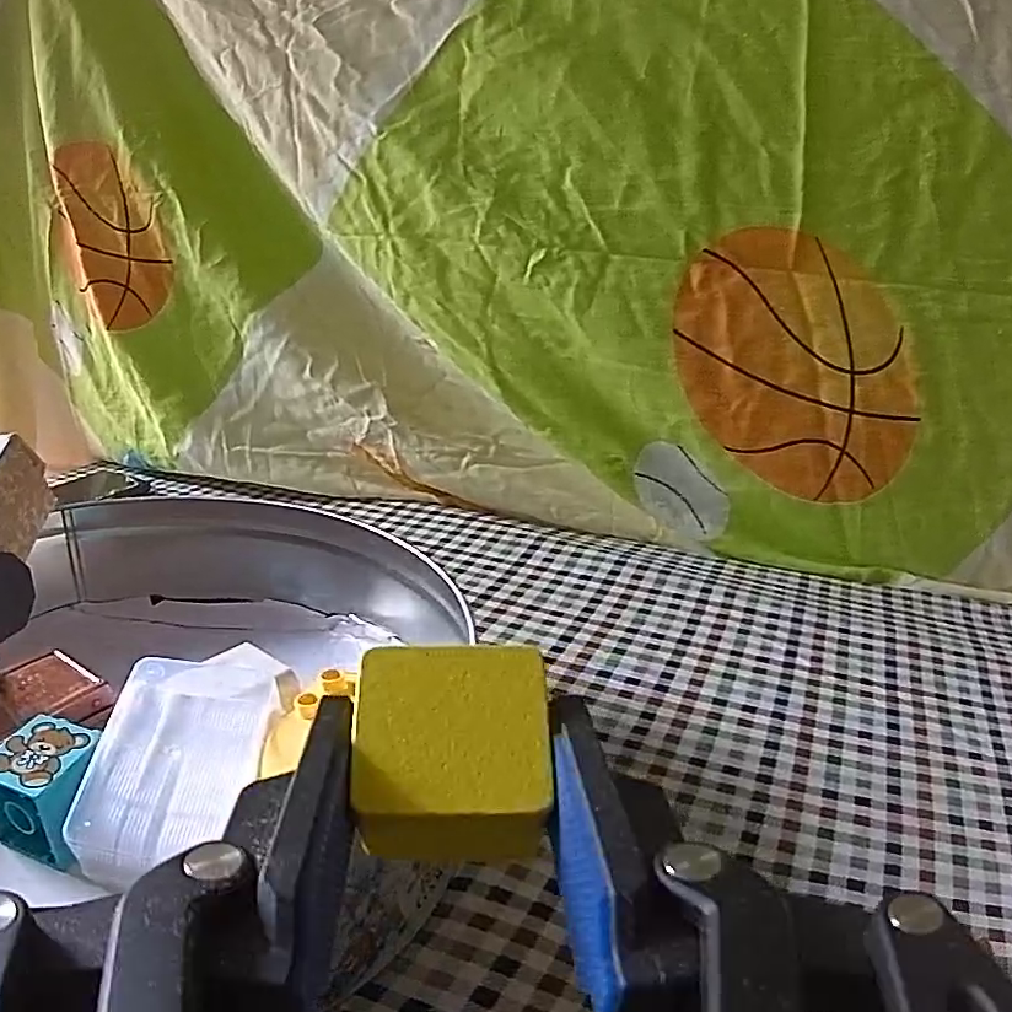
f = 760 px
**Along the image's horizontal, which way should someone push the yellow block located at column 452, row 749 to move it toward the blue bear brick located at column 30, row 778, right or left?**
left

**If the yellow block located at column 452, row 749 and the blue bear brick located at column 30, row 778 were lined up directly in front of the lens without changing how far each is from it, which would be at least partly hidden, the blue bear brick located at column 30, row 778 or the yellow block located at column 452, row 749?**
the blue bear brick

**To move the view from the yellow block located at column 452, row 749 over to the blue bear brick located at column 30, row 778, should the camera pan right or left?**
left

